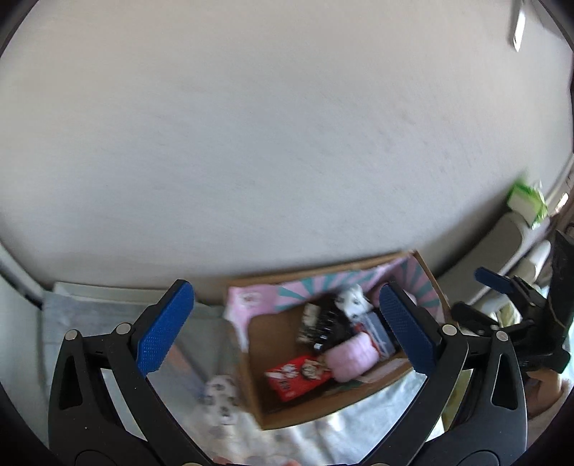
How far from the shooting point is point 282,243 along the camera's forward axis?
0.259 metres

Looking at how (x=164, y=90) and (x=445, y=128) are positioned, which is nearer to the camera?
(x=164, y=90)

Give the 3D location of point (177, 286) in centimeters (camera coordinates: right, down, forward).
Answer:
(-5.2, 2.7, 9.5)

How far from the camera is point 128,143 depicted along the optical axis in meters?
0.126

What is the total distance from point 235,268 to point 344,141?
0.200 metres

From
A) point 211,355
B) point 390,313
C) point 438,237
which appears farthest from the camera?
point 438,237

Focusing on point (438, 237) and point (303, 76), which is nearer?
point (303, 76)

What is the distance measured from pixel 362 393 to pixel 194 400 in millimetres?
228

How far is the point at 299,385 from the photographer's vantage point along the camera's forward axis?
248 millimetres

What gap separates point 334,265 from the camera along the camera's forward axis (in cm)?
32.6

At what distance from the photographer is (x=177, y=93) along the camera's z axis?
0.112 m

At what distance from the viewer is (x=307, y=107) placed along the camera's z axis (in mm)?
143

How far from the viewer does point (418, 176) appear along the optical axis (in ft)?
0.741

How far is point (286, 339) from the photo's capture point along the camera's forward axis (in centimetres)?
31.7

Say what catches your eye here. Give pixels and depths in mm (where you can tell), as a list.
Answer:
- grey chair [517, 236]
- red packet [295, 376]: 255 mm
- floral cloth [201, 344]: 288 mm
- green pack [527, 202]
- white tray [107, 290]: 264 mm

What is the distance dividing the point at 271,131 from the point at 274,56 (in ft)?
0.192

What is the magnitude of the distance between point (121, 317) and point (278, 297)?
27.4 cm

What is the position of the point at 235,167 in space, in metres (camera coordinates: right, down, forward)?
(-0.040, -0.052, 0.171)
